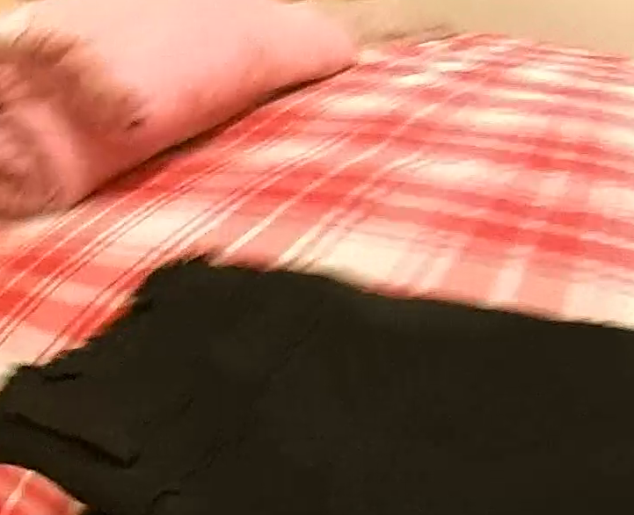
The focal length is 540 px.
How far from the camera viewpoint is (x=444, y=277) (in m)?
0.29

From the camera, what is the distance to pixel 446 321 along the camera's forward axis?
0.19m

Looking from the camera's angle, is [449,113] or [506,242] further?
[449,113]

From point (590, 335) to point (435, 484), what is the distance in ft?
0.28

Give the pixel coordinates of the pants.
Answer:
[478, 480]

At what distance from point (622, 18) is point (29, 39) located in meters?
1.91

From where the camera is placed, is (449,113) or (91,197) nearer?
(91,197)

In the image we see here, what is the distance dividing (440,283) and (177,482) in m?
0.18

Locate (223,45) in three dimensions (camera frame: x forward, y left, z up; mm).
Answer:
(557, 108, 236)

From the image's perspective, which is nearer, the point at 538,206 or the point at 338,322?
the point at 338,322

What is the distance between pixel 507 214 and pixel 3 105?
0.47 metres

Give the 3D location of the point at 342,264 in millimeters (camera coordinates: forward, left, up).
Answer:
(309, -14, -4)

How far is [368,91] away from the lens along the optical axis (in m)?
0.70

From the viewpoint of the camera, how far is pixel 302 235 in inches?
13.71

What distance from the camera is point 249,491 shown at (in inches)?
5.93

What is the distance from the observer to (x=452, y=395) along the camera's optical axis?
0.17 meters

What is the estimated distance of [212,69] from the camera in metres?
0.53

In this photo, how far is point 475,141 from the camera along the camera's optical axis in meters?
0.49
